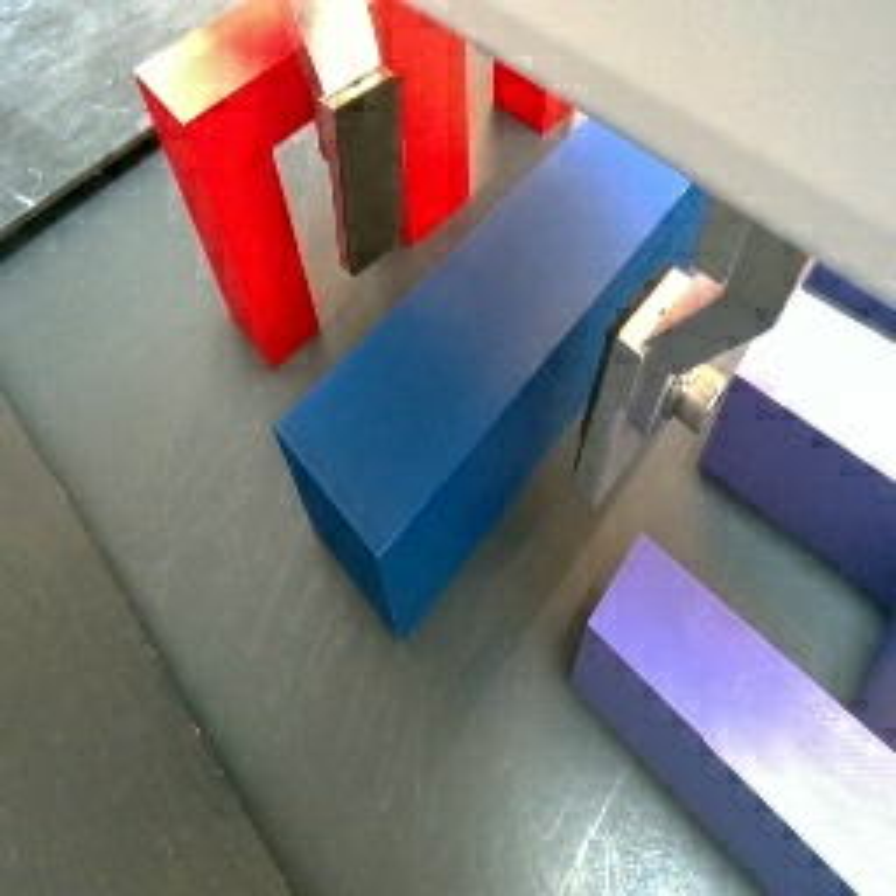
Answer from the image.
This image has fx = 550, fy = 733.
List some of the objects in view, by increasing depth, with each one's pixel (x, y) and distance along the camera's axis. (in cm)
purple block: [803, 796]; 9.3 cm
blue rectangular block: [404, 456]; 12.1 cm
purple block: [806, 432]; 12.6 cm
red arch block: [232, 89]; 13.5 cm
blue rectangular block: [820, 278]; 18.0 cm

